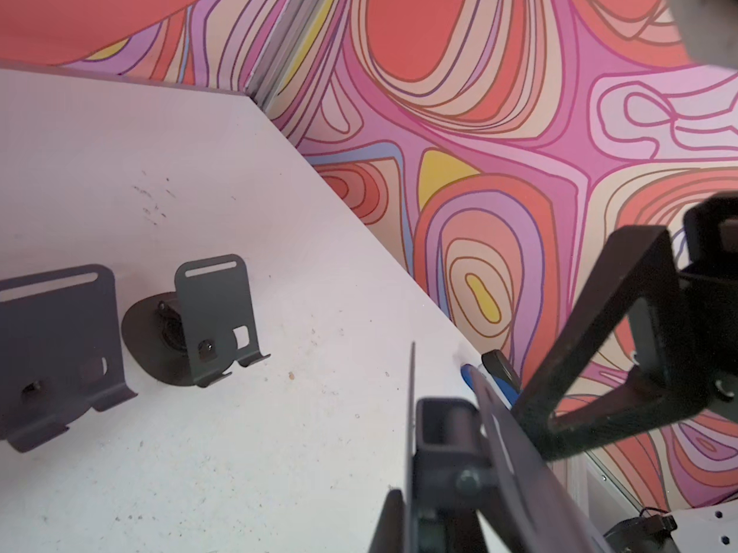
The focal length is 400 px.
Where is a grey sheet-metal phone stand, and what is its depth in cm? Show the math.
Pixel: (17, 367)
Edge pixels: (2, 281), (34, 447)
Apparent span = √((34 − 2)² + (447 − 281)²) = 169 px
Real span ≈ 8.4 cm
Distance from the camera = focal length × real span ÷ apparent span = 400 × 8.4 ÷ 169 = 19.9 cm
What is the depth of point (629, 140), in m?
0.535
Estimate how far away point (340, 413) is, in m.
0.388
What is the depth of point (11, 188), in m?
0.310
